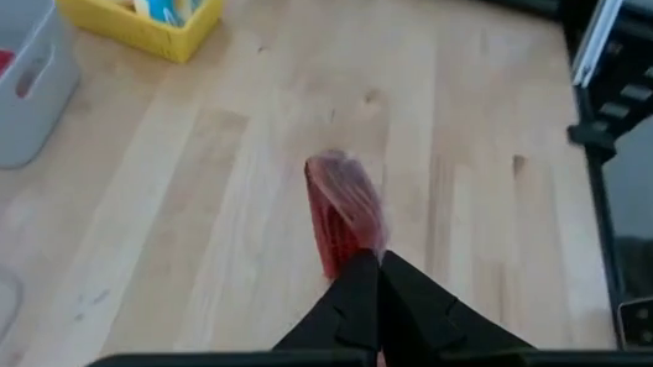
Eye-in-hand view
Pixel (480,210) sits 0.38 metres from the camera.
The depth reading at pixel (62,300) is 0.29 metres.
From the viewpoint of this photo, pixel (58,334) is 0.28 metres away.
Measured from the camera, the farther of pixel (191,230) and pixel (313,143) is pixel (313,143).
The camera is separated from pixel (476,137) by 0.43 metres.
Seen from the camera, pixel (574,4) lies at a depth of 0.53 metres.
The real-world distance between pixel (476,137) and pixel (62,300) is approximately 0.40 metres.
